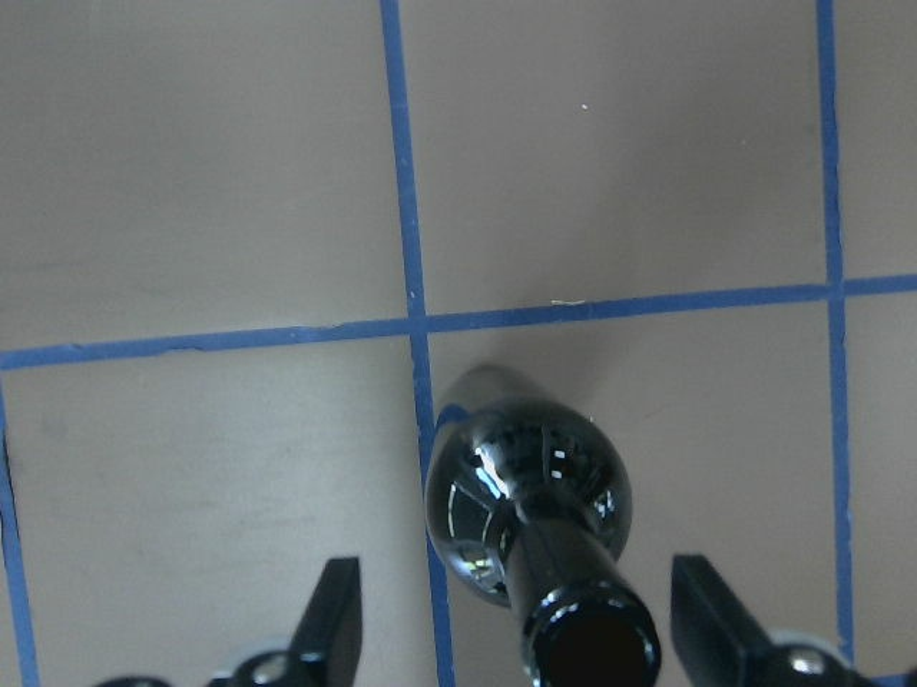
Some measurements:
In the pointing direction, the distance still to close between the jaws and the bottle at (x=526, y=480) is 5.4cm.
